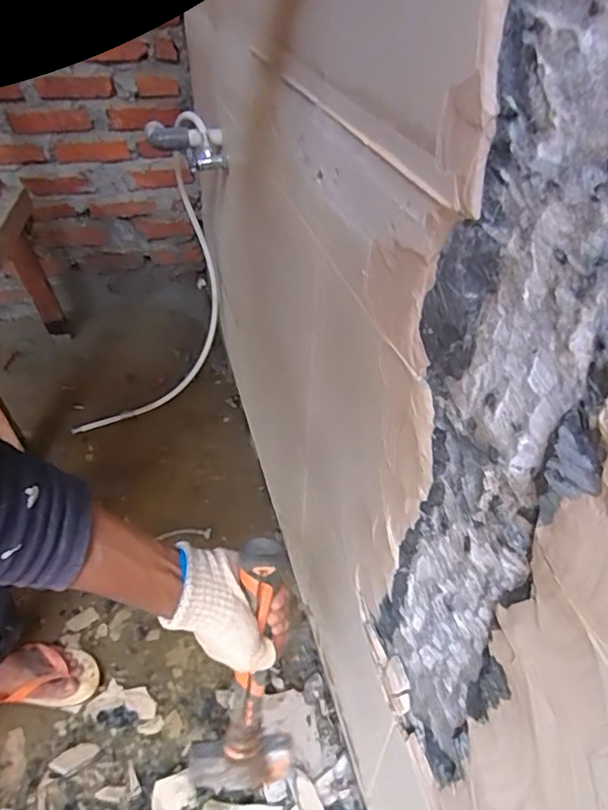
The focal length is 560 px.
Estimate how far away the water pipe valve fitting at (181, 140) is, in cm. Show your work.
Endpoints: (154, 121), (226, 169)
True size ≈ 15.8 cm
Size in pixels = √((226 − 154)² + (169 − 121)²) = 87 px
Distance = focal length × true size ÷ size in pixels = 560 × 15.8 ÷ 87 = 101.7 cm
